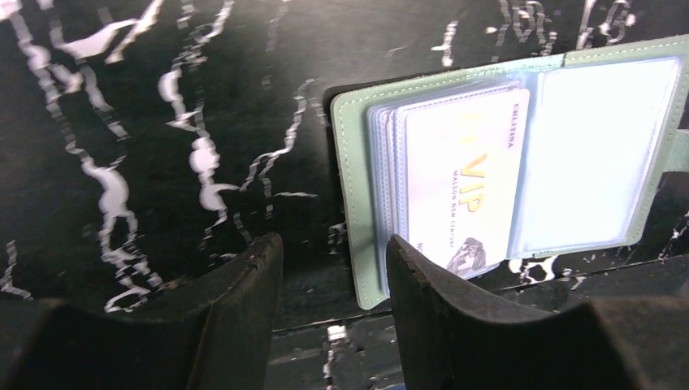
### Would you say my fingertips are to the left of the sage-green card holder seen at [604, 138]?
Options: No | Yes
Yes

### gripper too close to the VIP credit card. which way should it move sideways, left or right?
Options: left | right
left

